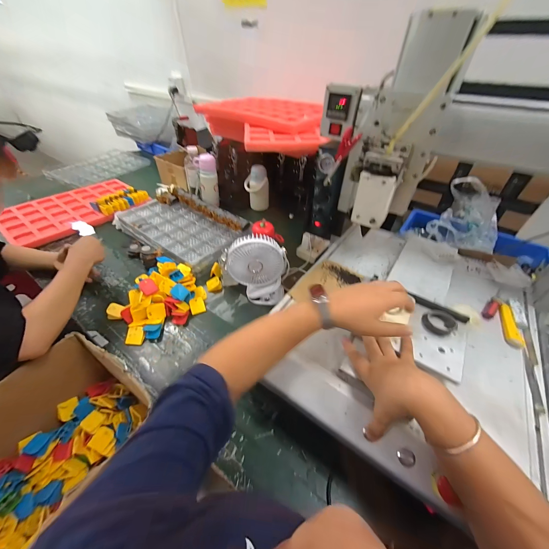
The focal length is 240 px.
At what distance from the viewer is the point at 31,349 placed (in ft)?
1.51

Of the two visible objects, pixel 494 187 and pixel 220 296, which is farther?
pixel 494 187

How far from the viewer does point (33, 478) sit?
51.6cm

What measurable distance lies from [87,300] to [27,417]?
0.970 feet

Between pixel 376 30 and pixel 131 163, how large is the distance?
1.40m

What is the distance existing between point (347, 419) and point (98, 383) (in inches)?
24.53

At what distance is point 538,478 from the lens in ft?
1.02

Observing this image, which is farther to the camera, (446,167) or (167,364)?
(446,167)

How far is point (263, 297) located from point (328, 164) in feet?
1.28

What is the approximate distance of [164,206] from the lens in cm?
102.7

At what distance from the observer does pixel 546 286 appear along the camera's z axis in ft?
1.73

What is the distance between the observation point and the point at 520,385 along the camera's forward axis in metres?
0.40

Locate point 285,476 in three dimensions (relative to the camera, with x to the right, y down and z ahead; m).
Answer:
(0.018, 0.346, 0.417)

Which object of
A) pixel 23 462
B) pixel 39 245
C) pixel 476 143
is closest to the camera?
pixel 23 462

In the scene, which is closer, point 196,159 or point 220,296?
point 220,296

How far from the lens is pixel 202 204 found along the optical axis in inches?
38.10

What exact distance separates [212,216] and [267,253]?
1.387 feet

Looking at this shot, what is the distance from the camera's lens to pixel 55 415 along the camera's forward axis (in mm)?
570

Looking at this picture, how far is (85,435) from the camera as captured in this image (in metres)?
0.57

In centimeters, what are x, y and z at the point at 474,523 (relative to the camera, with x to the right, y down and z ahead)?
(21.8, 27.2, 26.5)

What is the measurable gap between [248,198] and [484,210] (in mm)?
898

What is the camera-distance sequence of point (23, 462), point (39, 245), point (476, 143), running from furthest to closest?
point (39, 245), point (476, 143), point (23, 462)

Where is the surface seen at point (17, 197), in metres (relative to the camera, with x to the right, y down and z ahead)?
(-1.162, -0.350, 1.102)
